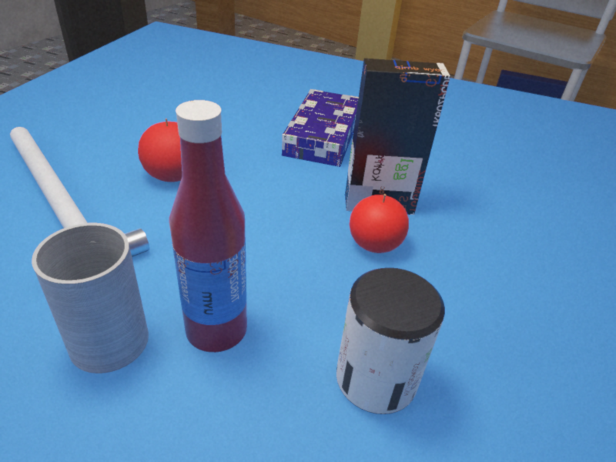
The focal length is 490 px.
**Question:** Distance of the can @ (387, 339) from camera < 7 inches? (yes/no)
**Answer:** no

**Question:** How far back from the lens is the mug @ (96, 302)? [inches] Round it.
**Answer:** roughly 15 inches

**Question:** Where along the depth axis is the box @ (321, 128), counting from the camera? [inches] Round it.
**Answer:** roughly 29 inches

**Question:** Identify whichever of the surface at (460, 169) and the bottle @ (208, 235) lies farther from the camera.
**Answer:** the surface at (460, 169)

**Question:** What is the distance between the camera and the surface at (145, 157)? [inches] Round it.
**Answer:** roughly 24 inches

